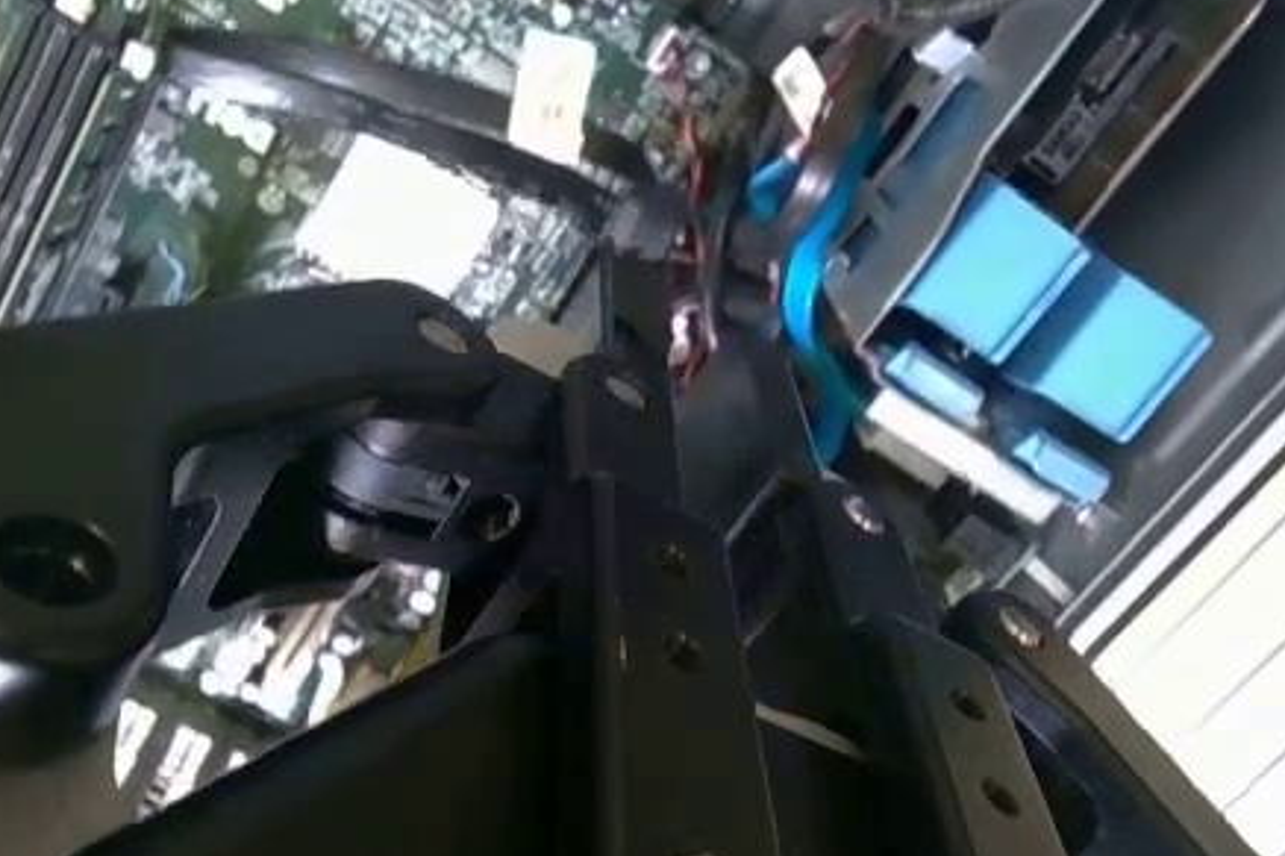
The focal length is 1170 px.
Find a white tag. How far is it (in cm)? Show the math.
Position in the image: (557, 63)
Endpoints: (514, 90), (587, 103)
Span in the image = √((587 - 514)² + (103 - 90)²) = 74 px
Actual span ≈ 1.3 cm
Depth = focal length · actual span / span in the image = 1170 · 1.3 / 74 = 20.6 cm
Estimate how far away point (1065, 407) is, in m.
0.217
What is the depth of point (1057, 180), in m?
0.206
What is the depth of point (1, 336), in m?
0.081
